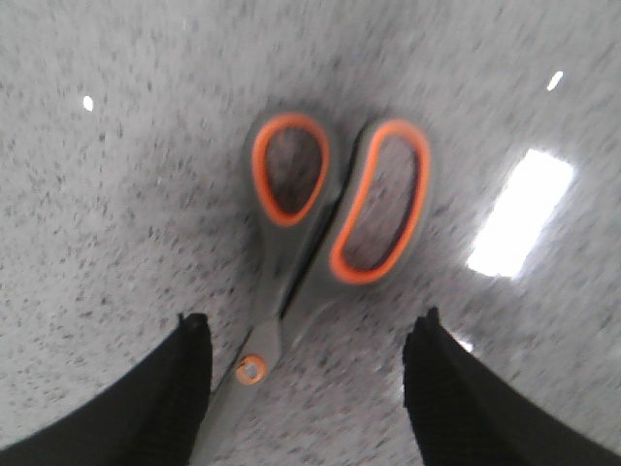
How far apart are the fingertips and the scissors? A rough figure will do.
about 76 mm
